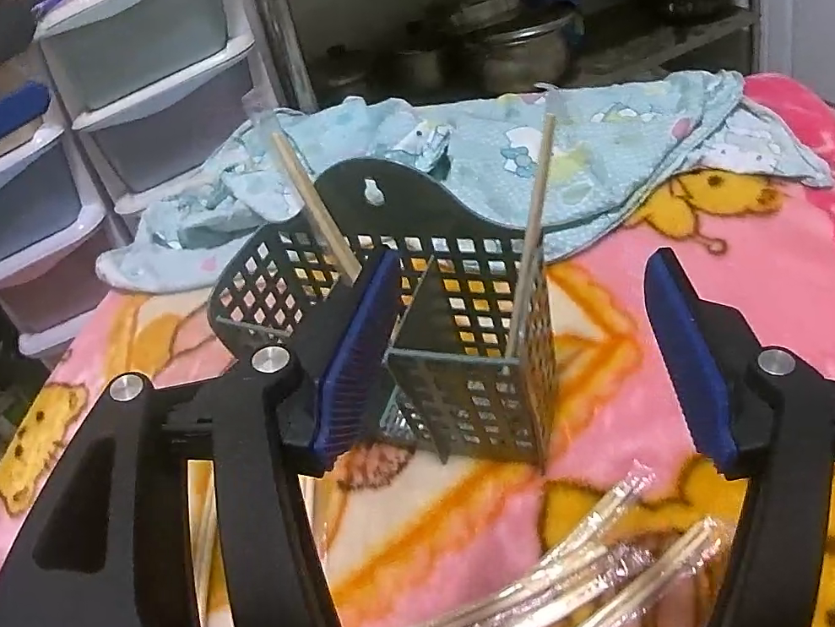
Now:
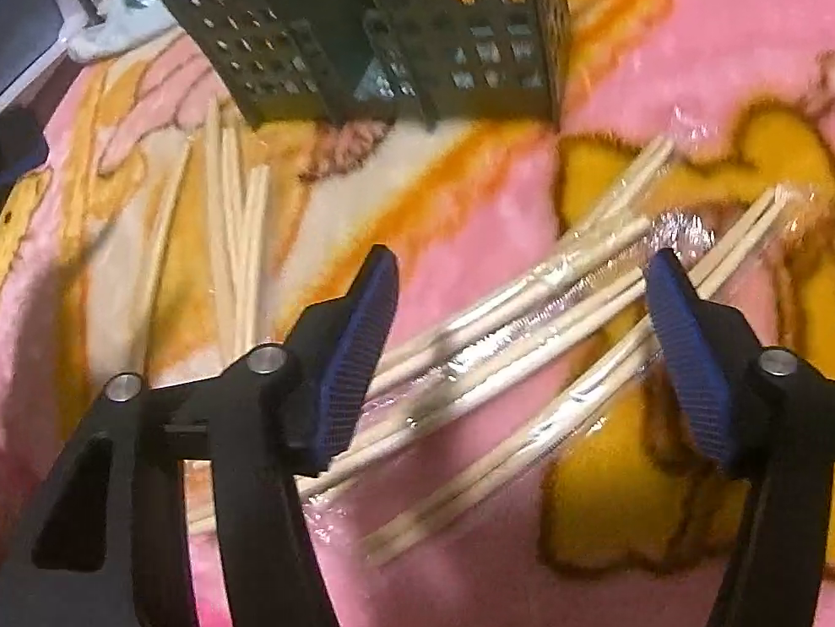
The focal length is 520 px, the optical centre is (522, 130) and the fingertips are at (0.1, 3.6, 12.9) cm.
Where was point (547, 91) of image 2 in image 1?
[535, 448]
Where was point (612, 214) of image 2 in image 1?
[580, 543]
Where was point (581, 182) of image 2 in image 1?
[559, 518]
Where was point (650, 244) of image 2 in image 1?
[607, 562]
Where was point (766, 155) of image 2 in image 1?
[700, 495]
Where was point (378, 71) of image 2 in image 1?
[399, 410]
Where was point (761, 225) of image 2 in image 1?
[691, 546]
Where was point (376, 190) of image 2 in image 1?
[402, 507]
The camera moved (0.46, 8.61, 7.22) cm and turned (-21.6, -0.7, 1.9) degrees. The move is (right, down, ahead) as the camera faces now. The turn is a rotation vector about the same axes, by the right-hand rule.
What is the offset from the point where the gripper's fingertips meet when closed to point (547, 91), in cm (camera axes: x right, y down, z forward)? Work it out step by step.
In image 1: (535, 448)
Lens distortion: too large to triangulate
Depth by eye ~ 20.9 cm
Right of the camera = (x - centre x) * depth / focal length = (547 - 522) * 20.9 / 520 = 1.0 cm
Down from the camera = (y - centre y) * depth / focal length = (91 - 130) * 20.9 / 520 = -1.6 cm
Offset = (right, down, depth) - fingertips = (1.0, -1.6, 20.9) - (0.1, 3.6, 12.9) = (0.9, -5.2, 8.0) cm
Between the fingers? no
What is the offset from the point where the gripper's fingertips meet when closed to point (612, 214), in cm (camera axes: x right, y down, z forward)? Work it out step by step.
In image 1: (580, 543)
Lens distortion: too large to triangulate
Depth by eye ~ 18.6 cm
Right of the camera = (x - centre x) * depth / focal length = (612 - 522) * 18.6 / 520 = 3.2 cm
Down from the camera = (y - centre y) * depth / focal length = (214 - 130) * 18.6 / 520 = 3.0 cm
Offset = (right, down, depth) - fingertips = (3.2, 3.0, 18.6) - (0.1, 3.6, 12.9) = (3.1, -0.6, 5.7) cm
Between the fingers? no
